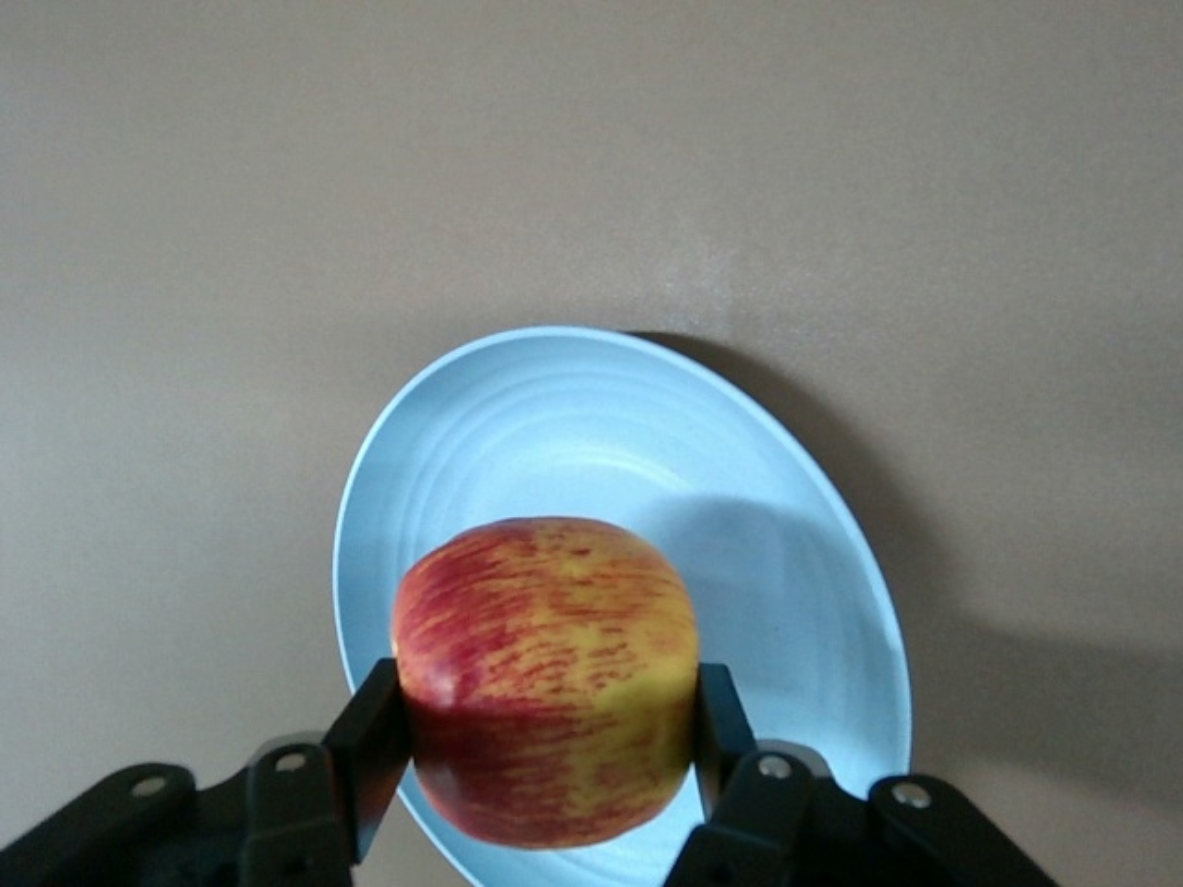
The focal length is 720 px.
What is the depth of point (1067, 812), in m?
0.175
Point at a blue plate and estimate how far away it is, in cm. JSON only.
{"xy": [795, 557], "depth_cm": 18.7}
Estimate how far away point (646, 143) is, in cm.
20.6
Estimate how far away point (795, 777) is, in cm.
11.1
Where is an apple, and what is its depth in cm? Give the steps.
Location: (549, 679)
Edge pixels: (545, 518), (545, 850)
Size in pixels = 850 − 518 = 332 px
Actual size ≈ 6.4 cm
Distance = focal length × actual size / size in pixels = 720 × 6.4 / 332 = 13.9 cm
